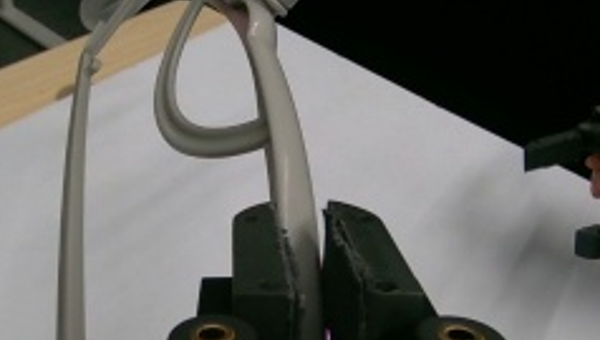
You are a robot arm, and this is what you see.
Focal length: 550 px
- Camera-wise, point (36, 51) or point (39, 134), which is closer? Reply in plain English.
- Point (39, 134) is closer.
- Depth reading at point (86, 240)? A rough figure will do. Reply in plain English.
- That's 37cm.
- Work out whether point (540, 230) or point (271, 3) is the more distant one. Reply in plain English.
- Point (540, 230) is further away.
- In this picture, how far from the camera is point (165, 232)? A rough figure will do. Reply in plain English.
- Looks like 39cm.
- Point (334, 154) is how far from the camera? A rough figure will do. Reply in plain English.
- About 51cm from the camera.
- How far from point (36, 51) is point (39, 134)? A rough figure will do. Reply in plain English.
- Roughly 144cm.
